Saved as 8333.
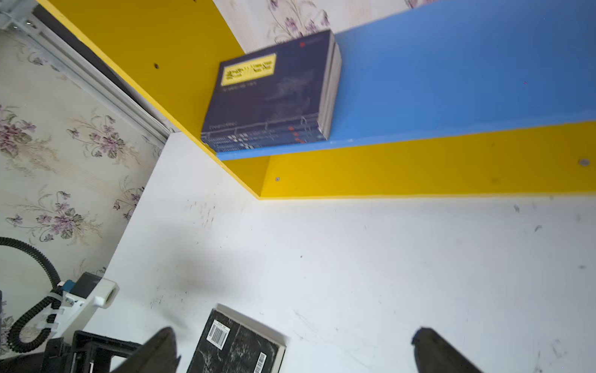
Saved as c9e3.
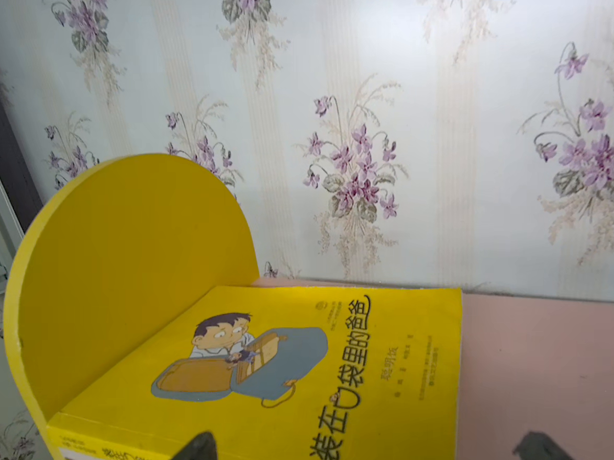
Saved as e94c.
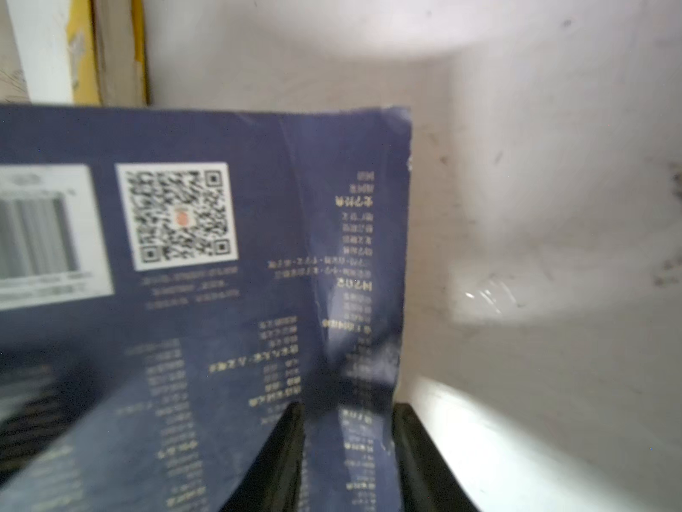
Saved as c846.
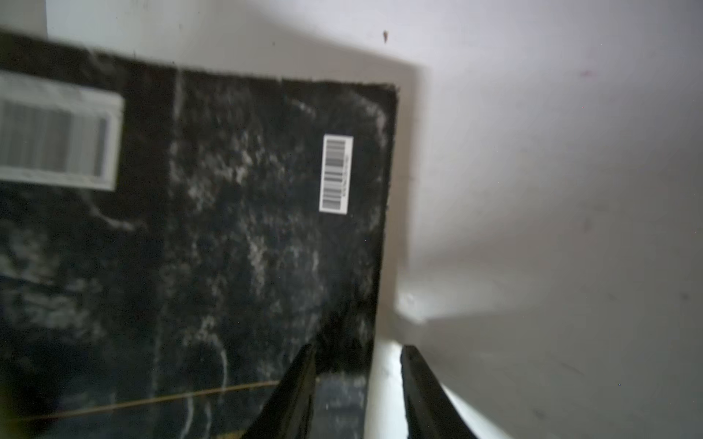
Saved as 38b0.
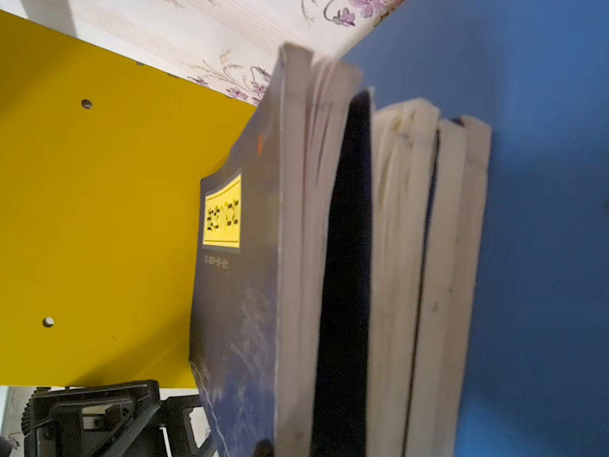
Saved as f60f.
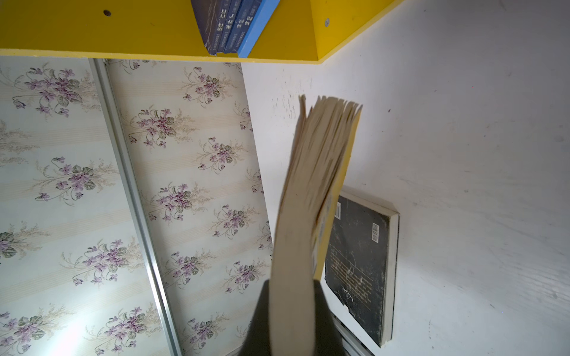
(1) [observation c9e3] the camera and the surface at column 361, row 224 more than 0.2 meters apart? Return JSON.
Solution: {"result": true}
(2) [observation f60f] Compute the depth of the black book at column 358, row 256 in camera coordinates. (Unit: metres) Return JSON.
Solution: {"result_m": 0.317}
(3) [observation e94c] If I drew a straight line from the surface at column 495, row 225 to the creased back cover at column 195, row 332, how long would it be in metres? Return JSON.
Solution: {"result_m": 0.093}
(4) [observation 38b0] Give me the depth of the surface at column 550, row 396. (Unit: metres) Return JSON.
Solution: {"result_m": 0.084}
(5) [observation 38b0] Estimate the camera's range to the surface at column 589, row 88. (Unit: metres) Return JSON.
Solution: {"result_m": 0.091}
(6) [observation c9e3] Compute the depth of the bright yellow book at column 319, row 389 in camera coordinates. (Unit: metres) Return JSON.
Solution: {"result_m": 0.190}
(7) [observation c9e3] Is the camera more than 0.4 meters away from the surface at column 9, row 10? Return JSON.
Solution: {"result": true}
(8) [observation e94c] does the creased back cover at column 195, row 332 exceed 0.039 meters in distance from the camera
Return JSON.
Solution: {"result": true}
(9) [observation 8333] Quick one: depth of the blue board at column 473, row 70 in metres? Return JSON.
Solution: {"result_m": 0.273}
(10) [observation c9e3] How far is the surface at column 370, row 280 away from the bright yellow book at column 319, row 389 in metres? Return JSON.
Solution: {"result_m": 0.246}
